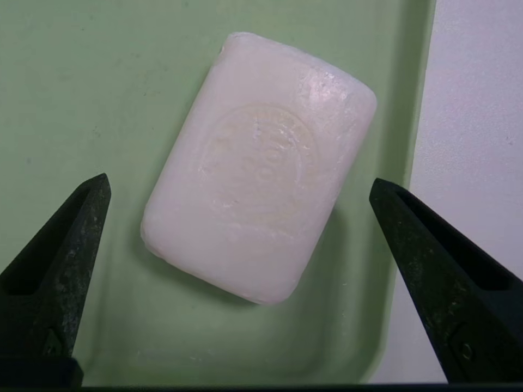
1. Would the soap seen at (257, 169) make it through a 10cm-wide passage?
Yes
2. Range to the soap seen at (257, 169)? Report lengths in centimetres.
Its depth is about 11.8cm.
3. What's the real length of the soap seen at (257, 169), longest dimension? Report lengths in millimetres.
Roughly 84mm at its longest.
